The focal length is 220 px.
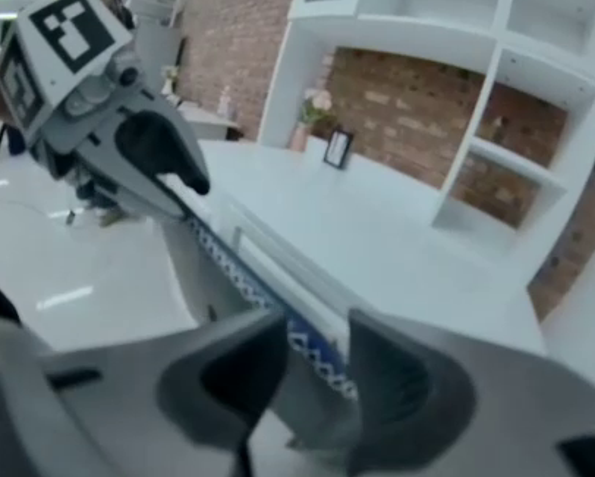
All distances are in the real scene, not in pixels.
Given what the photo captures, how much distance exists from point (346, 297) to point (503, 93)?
2.749ft

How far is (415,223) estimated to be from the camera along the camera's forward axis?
522 mm

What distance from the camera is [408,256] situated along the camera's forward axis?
1.234 feet

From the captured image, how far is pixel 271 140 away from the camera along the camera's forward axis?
884 mm

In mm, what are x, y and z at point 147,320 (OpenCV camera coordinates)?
(-595, 338, 789)

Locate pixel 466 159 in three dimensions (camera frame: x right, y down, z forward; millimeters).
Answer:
(594, -263, 607)

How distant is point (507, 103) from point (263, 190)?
2.744ft

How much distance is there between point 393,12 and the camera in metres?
0.500

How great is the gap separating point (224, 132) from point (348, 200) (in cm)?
113.2

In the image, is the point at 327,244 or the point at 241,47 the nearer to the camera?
the point at 327,244

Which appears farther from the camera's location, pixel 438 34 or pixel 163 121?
pixel 438 34

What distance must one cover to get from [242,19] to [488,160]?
180.3 cm

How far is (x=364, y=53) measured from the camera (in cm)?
71.4

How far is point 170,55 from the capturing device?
1.785 metres

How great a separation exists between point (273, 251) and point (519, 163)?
0.544 m

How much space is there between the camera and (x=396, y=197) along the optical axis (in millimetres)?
709

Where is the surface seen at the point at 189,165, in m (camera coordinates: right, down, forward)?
(-0.100, -0.064, 0.184)

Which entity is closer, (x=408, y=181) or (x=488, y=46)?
(x=488, y=46)

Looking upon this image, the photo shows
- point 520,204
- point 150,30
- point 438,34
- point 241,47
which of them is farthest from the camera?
point 150,30

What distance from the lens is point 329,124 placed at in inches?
36.78

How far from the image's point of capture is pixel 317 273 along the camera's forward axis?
0.308 meters

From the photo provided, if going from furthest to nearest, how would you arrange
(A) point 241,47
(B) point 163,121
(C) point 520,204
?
(A) point 241,47
(C) point 520,204
(B) point 163,121

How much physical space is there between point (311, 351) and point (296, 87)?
0.969 m
